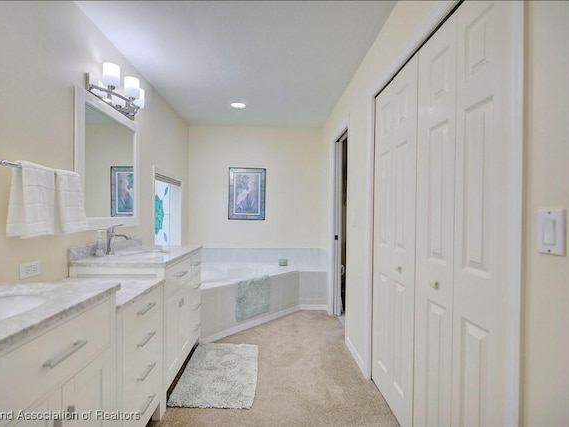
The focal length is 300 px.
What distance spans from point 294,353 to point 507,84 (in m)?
2.33

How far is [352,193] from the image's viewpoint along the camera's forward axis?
257cm

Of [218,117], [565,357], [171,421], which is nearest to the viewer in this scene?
[565,357]

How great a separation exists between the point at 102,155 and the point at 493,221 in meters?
2.09

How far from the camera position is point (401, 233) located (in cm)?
165

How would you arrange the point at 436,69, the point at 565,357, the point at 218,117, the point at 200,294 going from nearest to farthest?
the point at 565,357
the point at 436,69
the point at 200,294
the point at 218,117

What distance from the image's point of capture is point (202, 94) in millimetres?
2925

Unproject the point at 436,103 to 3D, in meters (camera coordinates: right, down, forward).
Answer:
(0.64, -0.47, 1.29)

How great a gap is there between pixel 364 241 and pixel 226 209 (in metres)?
2.39

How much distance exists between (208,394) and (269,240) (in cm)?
241

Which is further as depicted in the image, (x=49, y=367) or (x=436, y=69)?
(x=436, y=69)

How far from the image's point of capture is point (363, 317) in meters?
2.21

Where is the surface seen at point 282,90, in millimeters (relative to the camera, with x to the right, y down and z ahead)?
(-20, -1152, 2824)

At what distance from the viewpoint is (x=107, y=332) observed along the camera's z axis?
113 centimetres

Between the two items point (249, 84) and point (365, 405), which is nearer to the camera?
point (365, 405)

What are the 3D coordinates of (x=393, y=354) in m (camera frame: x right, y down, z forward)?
(0.62, 0.81, 1.74)

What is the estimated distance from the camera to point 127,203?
7.36 feet

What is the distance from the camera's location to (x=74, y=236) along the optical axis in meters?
1.67

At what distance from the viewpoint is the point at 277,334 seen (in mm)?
2923

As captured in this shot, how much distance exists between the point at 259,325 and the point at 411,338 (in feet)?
6.38

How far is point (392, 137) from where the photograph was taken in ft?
5.77

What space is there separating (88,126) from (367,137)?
1771 millimetres

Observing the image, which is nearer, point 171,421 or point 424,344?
point 424,344
